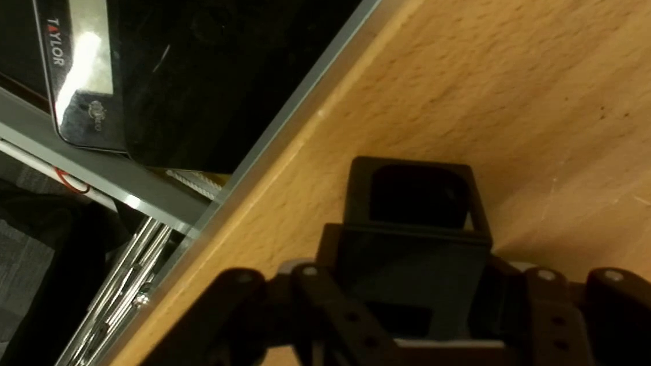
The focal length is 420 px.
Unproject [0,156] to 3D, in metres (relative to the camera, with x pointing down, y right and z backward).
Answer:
(-0.083, -1.033, -1.313)

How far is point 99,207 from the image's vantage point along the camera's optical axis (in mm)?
1373

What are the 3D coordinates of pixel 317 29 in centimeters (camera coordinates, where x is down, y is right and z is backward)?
(-9.3, -0.5, -25.6)

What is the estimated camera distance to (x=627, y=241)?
0.596 feet

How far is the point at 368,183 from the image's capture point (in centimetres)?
14.7

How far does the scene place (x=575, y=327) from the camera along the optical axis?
9.5 cm

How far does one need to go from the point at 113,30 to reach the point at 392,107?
0.189 metres

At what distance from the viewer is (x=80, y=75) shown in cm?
26.2

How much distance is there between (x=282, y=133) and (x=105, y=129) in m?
0.161

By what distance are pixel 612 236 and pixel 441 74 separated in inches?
4.19

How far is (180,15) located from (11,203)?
1.490 meters

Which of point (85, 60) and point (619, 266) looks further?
point (85, 60)

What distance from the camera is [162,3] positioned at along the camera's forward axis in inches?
9.50

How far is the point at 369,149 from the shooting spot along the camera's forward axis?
0.162 meters

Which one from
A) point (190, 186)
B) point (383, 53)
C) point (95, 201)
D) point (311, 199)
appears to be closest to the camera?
point (383, 53)

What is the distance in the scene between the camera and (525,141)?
15.8 cm

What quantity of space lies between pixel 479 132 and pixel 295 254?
95 millimetres

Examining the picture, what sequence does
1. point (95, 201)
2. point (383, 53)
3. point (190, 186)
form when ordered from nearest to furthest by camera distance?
1. point (383, 53)
2. point (190, 186)
3. point (95, 201)

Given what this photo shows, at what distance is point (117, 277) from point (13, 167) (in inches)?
41.08

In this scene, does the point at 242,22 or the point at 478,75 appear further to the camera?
the point at 242,22

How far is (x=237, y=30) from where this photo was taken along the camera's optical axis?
25.2 cm

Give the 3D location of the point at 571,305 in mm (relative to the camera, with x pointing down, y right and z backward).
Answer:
(29, 59, -102)

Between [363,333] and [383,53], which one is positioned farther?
[383,53]
